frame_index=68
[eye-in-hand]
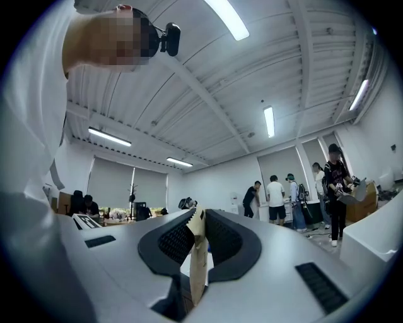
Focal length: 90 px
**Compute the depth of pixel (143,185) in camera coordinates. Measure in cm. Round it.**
approximately 375 centimeters

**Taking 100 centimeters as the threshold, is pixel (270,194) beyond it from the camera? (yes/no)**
yes

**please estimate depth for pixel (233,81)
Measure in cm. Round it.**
approximately 129 centimeters

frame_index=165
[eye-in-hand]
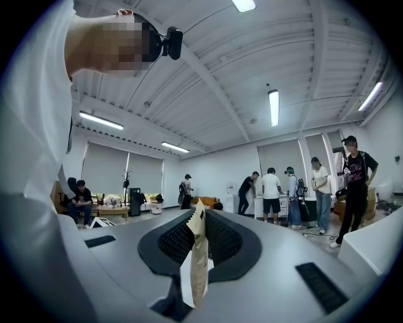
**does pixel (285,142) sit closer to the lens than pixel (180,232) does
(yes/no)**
no

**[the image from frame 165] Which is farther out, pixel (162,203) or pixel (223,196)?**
pixel (162,203)

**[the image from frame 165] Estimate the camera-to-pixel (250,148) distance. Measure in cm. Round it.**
approximately 336 centimeters

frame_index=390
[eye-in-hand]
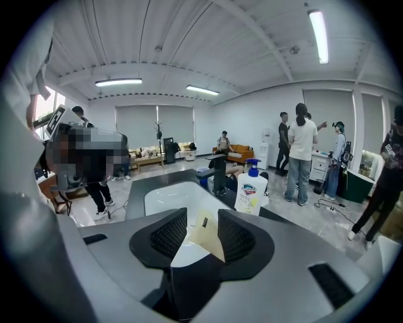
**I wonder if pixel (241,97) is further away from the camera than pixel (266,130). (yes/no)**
yes

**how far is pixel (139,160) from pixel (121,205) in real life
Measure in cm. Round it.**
approximately 173 centimeters

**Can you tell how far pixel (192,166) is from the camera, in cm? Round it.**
approximately 343 centimeters

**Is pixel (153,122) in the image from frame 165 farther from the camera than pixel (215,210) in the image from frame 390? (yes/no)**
yes

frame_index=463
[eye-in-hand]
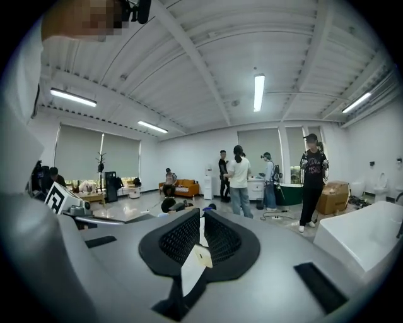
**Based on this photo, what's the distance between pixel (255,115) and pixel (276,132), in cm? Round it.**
approximately 102 centimeters

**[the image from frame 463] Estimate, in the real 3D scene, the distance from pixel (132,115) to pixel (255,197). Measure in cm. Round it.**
approximately 467 centimeters

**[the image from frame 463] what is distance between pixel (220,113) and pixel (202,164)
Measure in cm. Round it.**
approximately 197 centimeters

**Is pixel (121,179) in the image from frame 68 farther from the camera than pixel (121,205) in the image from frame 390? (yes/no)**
yes

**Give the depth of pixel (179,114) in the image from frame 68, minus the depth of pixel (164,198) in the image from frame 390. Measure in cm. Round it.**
147 centimeters

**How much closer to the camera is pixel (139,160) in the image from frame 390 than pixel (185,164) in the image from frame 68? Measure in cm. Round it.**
102 centimeters

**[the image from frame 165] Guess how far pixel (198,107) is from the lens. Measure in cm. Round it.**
approximately 200 centimeters

